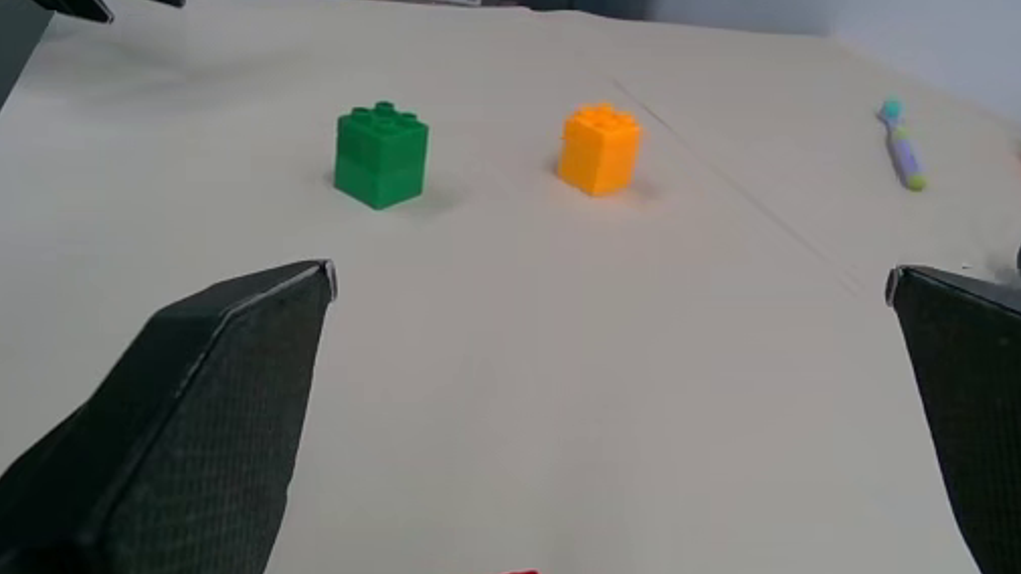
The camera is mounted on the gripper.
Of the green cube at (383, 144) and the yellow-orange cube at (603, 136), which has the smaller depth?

the green cube

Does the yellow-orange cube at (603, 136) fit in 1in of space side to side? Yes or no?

no

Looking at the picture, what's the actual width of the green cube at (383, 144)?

1.6in

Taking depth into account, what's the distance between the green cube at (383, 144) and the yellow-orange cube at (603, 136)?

4.6in

